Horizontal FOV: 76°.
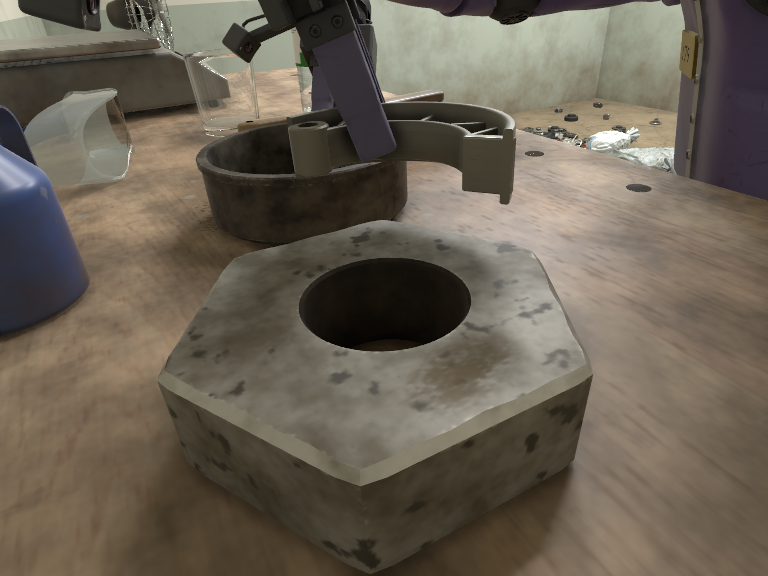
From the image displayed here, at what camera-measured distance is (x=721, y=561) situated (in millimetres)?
145

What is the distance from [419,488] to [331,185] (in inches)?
8.83

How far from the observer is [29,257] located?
0.257 metres

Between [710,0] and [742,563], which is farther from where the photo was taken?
[710,0]

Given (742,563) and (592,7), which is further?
(592,7)

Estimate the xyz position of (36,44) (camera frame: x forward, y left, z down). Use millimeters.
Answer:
(687, 483, -339)

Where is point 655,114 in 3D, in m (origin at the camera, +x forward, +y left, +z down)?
(4.164, -2.290, -1.463)

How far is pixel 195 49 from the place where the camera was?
3.071 metres

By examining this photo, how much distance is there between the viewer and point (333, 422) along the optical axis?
139mm

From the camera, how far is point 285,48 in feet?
10.871

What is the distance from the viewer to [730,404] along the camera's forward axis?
197 mm

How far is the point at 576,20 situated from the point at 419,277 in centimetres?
501.6

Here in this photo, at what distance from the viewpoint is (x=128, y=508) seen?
17.0 cm

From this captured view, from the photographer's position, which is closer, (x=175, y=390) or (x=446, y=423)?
(x=446, y=423)

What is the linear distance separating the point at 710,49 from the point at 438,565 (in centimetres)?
49.4

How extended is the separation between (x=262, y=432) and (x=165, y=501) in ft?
0.205

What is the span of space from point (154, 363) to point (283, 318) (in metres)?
0.093

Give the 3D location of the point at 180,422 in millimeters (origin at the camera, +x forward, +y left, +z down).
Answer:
(166, 68, 45)

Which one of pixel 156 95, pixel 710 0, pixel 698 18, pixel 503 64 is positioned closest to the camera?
pixel 710 0

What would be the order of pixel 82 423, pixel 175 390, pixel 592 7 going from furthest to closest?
1. pixel 592 7
2. pixel 82 423
3. pixel 175 390

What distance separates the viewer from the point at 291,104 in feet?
2.528

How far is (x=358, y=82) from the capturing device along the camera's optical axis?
0.209 meters

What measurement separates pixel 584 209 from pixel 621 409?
20.9cm
